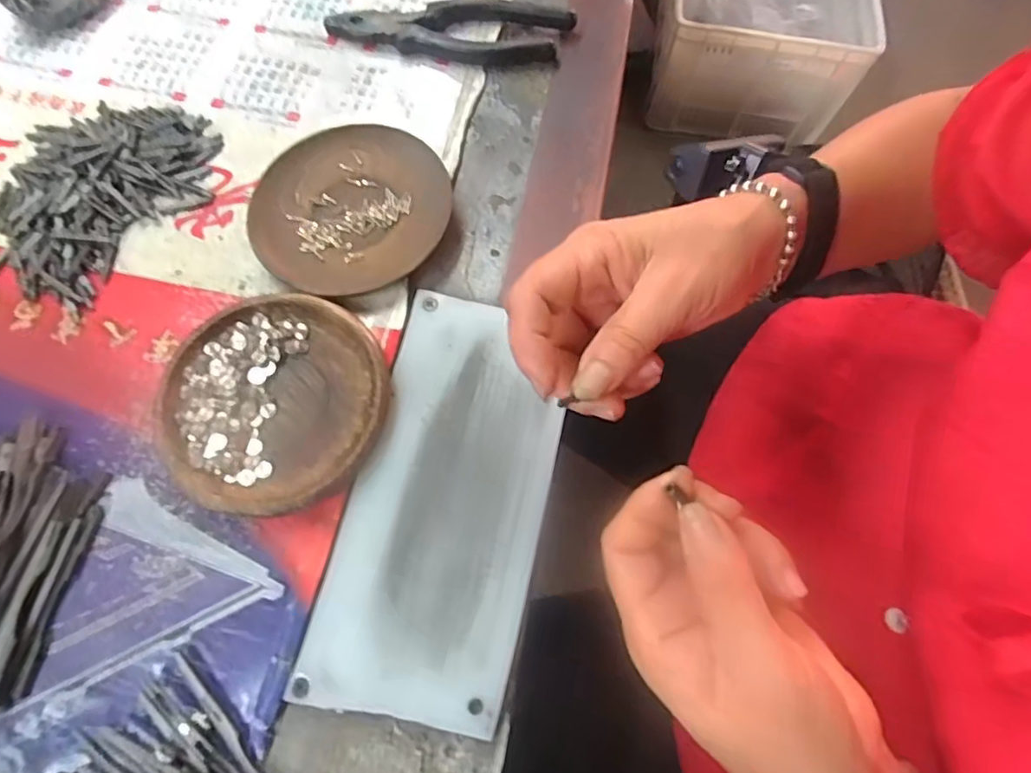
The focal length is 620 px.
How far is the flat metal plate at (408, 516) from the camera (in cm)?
30.4
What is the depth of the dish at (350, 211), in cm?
36.9
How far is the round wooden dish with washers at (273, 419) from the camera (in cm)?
31.7
